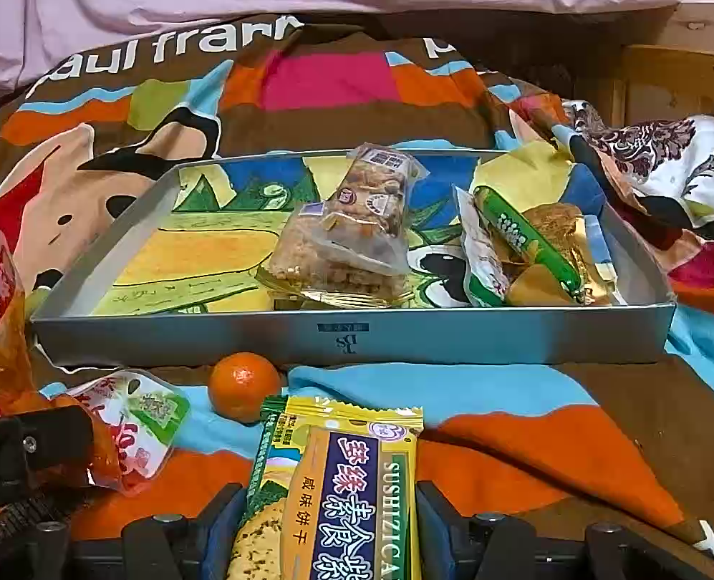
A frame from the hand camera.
[request] Now determine: the point at (463, 471) or the point at (511, 301), which is farther from the camera?
[reply] I think the point at (511, 301).
[request] what is distance of the point at (514, 336) to the camera
[reply] Somewhere near 23.9 cm.
[request] Is the camera closer to the point at (651, 554) than to the point at (97, 195)? (yes/no)
[reply] yes
[request] Give the depth of the point at (155, 156) relative to the camera.
[reply] Around 47.8 cm.
[request] the depth at the point at (114, 185)?
[reply] Estimated at 44.2 cm.
